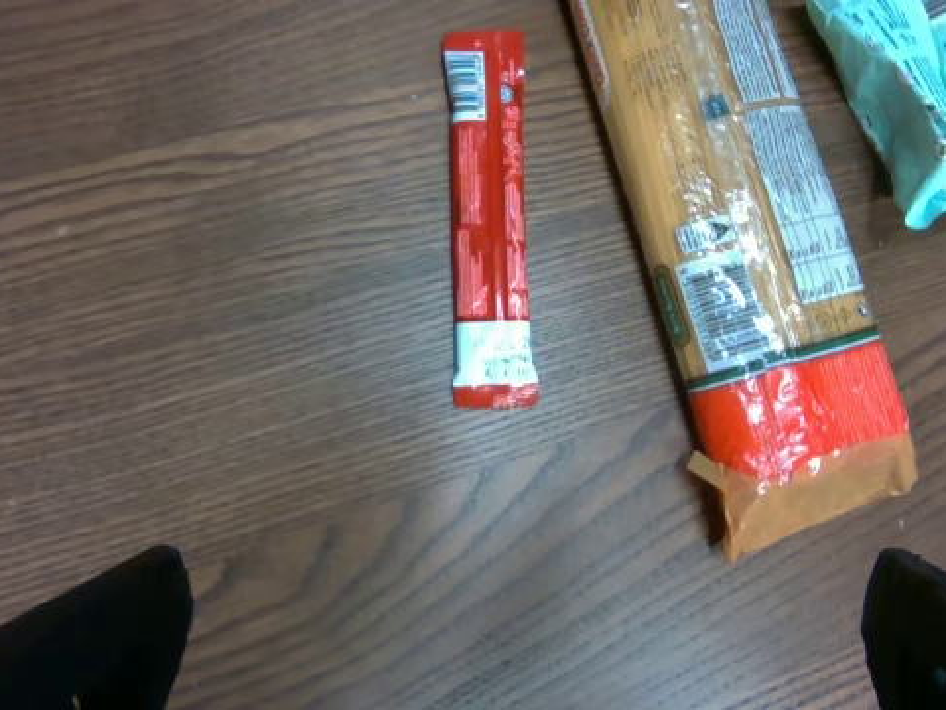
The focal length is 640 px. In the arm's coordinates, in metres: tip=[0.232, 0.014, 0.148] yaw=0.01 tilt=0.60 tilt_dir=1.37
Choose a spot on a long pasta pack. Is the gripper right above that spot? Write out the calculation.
Long pasta pack: at (799, 413)
Where the gripper would land: (456, 493)
Error right in the image ≈ 0.128 m
Error up in the image ≈ 0.032 m
Image right, in the arm's axes = (cos(yaw), sin(yaw)) = (cos(0.01), sin(0.01)) = (1.000, 0.010)
Image up, in the arm's axes = (-sin(yaw), cos(yaw)) = (-0.010, 1.000)
Move = error right × image right + error up × image up = 0.128 × (1.000, 0.010) + 0.032 × (-0.010, 1.000) = (0.128, 0.033) m
Target = tip + move = (0.232, 0.014) + (0.128, 0.033) = (0.360, 0.047) m
Length of the move = √(0.128² + 0.033²) = 0.132 m
Lined up (within 0.02 m)? 0.132 ≥ 0.02, so no
